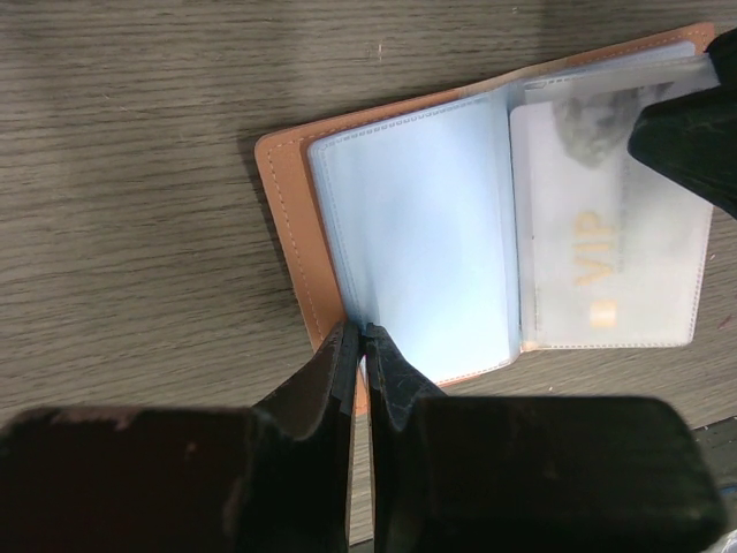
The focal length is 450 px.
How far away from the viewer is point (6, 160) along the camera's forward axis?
0.108 meters

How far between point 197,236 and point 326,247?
37 mm

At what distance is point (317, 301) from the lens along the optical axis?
0.466 ft

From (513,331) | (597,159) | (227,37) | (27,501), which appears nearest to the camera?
(27,501)

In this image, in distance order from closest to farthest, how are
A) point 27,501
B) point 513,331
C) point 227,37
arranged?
point 27,501 → point 227,37 → point 513,331

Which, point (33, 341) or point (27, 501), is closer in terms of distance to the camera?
point (27, 501)

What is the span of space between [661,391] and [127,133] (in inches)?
10.02

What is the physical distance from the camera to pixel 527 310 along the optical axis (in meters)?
0.166

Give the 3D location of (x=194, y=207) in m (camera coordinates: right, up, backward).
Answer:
(-0.049, 0.020, -0.125)

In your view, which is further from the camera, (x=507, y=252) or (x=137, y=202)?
(x=507, y=252)

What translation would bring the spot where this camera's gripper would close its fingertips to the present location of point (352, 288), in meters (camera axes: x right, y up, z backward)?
(-0.002, 0.015, 0.008)

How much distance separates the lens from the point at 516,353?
0.174 metres

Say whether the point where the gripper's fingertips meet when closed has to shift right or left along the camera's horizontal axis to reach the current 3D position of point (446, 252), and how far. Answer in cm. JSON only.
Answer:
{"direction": "right", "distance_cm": 2.8}

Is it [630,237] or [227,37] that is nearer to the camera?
[227,37]

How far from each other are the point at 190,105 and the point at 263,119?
0.018 m

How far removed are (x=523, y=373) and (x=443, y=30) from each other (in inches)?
5.28

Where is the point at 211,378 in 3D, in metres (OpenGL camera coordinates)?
(-0.051, -0.032, -0.146)

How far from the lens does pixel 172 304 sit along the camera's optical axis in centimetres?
13.3

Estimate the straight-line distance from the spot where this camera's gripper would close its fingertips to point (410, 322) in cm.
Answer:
1.8

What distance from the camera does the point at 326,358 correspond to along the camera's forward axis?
107 mm

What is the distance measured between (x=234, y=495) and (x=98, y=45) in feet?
0.379

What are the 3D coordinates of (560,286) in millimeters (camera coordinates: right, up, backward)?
(67, -3, -160)

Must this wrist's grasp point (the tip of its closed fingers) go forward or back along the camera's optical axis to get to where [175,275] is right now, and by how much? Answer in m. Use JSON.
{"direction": "back", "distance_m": 0.019}

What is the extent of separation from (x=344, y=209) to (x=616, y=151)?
0.283 ft

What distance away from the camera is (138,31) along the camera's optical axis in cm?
10.6

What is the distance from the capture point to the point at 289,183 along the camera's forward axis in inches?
4.97

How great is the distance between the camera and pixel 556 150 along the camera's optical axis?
0.458ft
